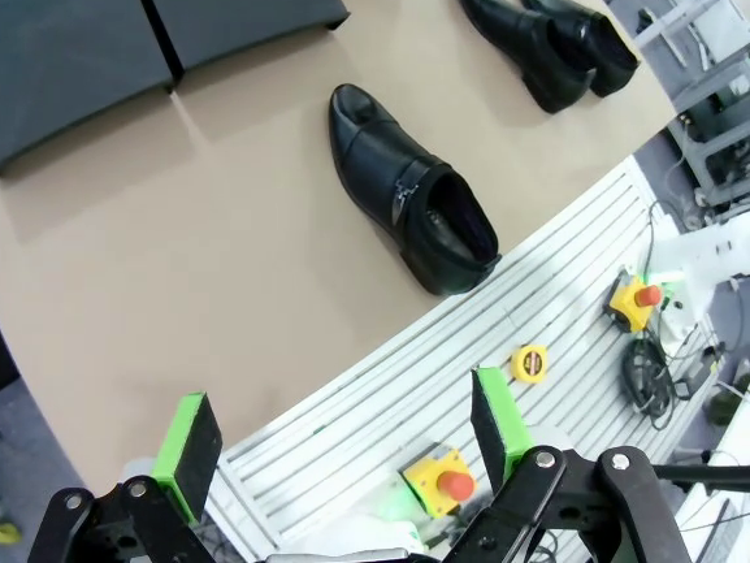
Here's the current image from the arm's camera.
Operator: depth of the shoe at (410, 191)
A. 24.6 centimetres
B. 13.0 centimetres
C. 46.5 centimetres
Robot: C
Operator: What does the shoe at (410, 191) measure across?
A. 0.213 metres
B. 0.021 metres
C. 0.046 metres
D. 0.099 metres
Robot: D
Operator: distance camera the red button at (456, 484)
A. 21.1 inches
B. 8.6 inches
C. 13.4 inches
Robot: A
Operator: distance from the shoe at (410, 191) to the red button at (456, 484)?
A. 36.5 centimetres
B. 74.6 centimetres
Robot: A
